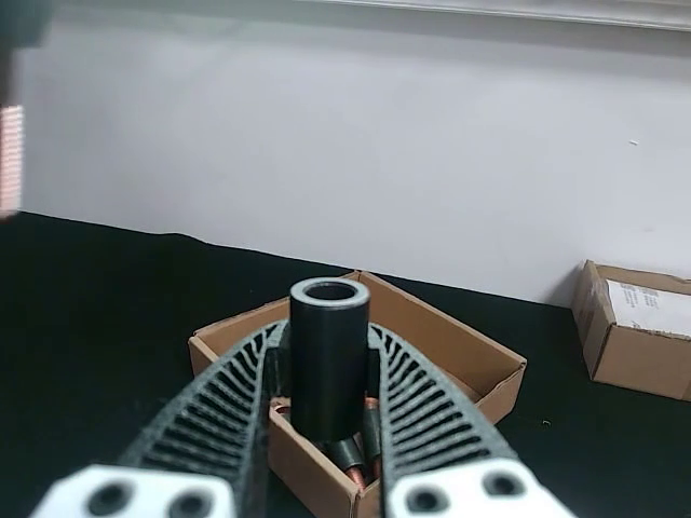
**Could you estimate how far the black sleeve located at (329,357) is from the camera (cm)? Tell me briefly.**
The black sleeve located at (329,357) sits 11.4 cm from the camera.

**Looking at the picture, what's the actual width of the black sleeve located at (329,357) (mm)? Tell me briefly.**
The physical width of the black sleeve located at (329,357) comes out to 18 mm.

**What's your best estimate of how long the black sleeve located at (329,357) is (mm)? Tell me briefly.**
Measured along its longest side, the black sleeve located at (329,357) is about 41 mm.

